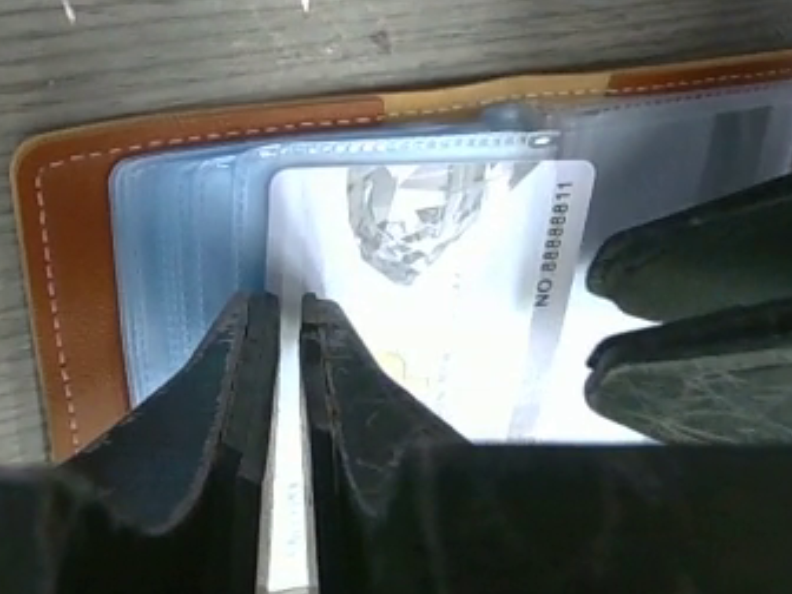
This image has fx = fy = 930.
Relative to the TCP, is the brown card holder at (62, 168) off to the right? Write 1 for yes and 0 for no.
0
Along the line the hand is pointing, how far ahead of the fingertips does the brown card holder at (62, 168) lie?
0.7 centimetres from the fingertips.
